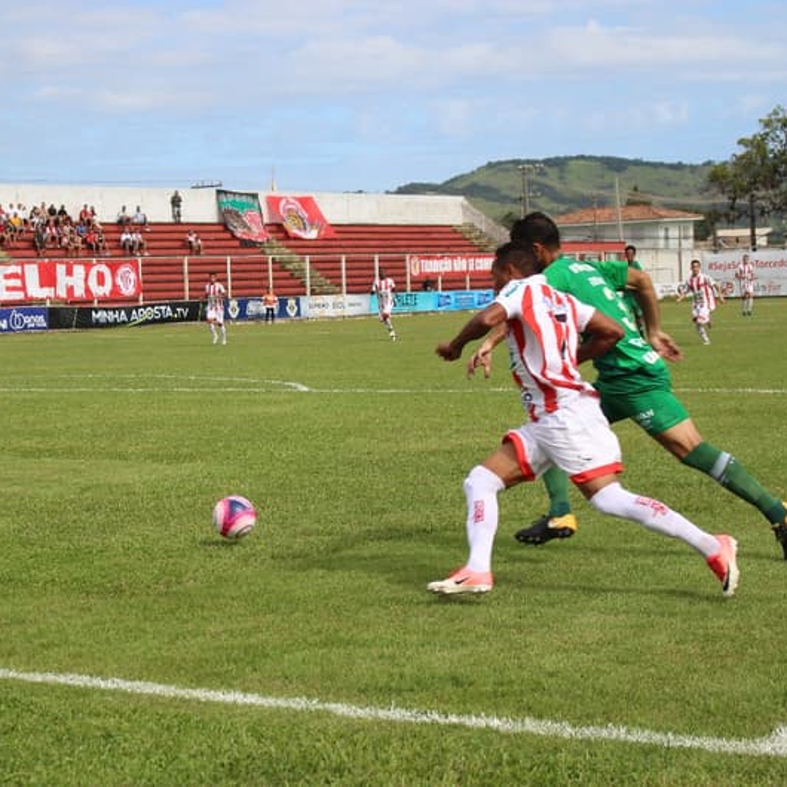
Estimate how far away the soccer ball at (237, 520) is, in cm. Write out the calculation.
Opposite edges: (212, 517), (257, 517)
True size ≈ 28.3 cm
Size in pixels = 257 - 212 = 45 px
Focal length ≈ 1390 px
Distance from the camera = focal length * true size / size in pixels = 1390 * 28.3 / 45 = 874.2 cm
